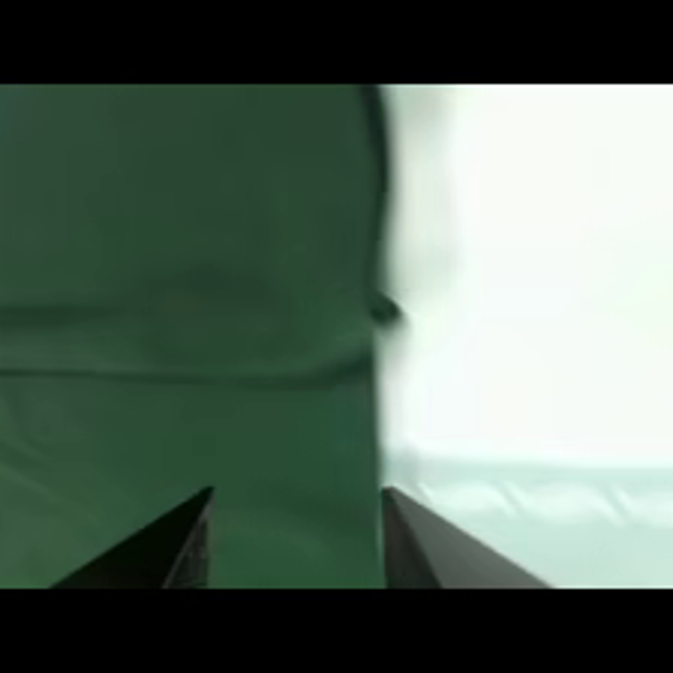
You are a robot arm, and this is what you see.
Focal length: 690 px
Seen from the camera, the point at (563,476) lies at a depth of 25.1 cm.
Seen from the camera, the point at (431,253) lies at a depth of 23.2 cm.
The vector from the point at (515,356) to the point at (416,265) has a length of 4.6 cm.
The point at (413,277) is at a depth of 24.0 cm.
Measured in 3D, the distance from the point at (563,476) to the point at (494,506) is 3.1 cm.
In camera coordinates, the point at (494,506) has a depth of 27.0 cm.
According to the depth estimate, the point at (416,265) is 23.7 cm from the camera.
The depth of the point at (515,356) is 23.7 cm.
